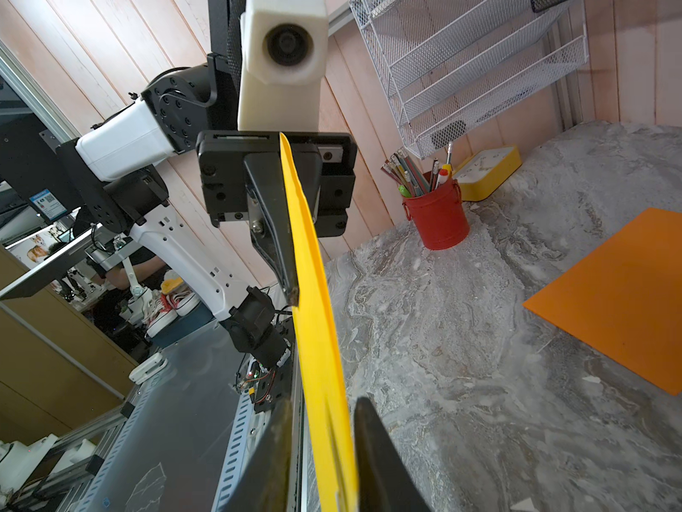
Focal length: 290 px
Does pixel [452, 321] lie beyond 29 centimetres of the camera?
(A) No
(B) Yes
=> B
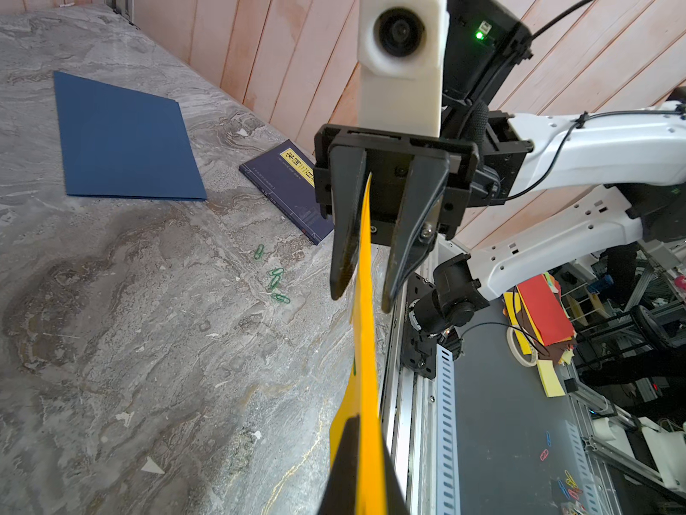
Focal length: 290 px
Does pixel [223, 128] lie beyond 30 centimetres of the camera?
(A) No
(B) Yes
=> B
